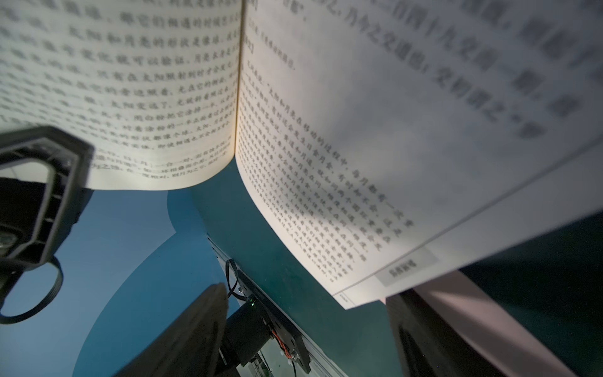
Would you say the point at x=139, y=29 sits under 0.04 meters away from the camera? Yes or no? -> No.
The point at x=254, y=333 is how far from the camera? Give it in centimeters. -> 29.6 centimeters.
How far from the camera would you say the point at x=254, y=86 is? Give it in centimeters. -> 9.1 centimeters.
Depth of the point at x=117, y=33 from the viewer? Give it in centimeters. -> 6.4 centimeters.
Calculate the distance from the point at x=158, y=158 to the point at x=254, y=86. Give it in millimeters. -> 55 millimeters.
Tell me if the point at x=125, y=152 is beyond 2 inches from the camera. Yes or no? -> Yes.
